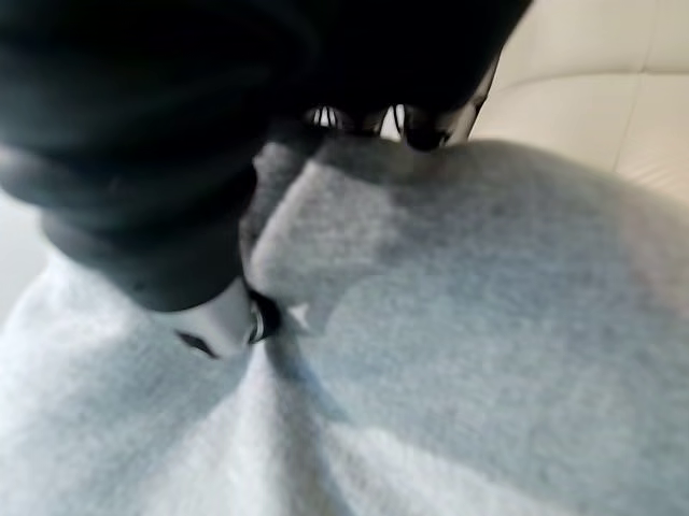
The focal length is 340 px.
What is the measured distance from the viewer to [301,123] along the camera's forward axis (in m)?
0.113

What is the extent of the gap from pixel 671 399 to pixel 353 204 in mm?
94

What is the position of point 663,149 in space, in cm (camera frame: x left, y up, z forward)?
(-39.3, 14.6, 39.4)

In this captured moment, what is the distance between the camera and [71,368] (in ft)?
0.374

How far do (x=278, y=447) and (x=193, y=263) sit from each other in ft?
0.202

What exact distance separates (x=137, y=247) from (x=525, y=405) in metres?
0.096

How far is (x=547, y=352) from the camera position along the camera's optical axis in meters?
0.088

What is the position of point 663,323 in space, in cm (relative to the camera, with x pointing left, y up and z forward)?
(-8.4, -1.2, 8.4)

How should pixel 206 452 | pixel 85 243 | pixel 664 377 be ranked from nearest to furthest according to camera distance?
pixel 85 243 → pixel 664 377 → pixel 206 452

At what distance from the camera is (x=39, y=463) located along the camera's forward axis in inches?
4.13

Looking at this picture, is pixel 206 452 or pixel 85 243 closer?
pixel 85 243

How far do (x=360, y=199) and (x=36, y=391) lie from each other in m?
0.123

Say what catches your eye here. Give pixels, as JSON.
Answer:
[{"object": "cloth", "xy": [463, 324]}]

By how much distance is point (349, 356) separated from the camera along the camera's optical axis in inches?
3.96

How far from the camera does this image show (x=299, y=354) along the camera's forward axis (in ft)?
0.346

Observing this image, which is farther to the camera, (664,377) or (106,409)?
(106,409)

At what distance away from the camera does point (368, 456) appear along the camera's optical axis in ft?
0.310

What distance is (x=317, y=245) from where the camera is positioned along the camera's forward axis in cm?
10.8
